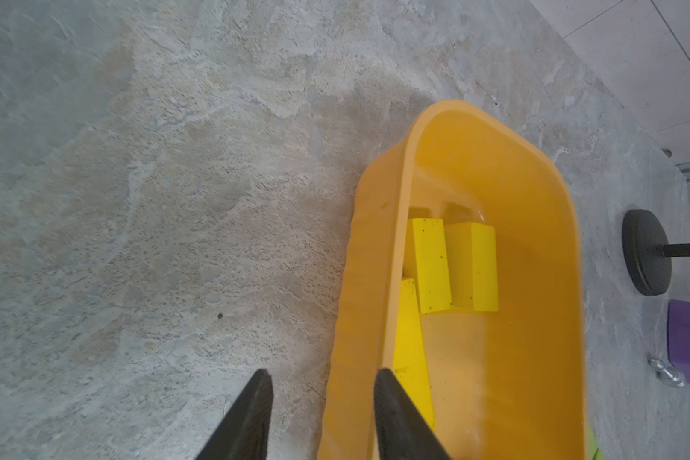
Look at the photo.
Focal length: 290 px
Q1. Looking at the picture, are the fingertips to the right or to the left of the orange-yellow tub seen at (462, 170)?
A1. Left

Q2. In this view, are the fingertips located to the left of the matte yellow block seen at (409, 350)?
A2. Yes

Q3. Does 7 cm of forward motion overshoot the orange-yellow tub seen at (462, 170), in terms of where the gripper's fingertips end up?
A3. No

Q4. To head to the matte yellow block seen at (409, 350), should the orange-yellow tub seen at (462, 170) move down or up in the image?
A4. Down

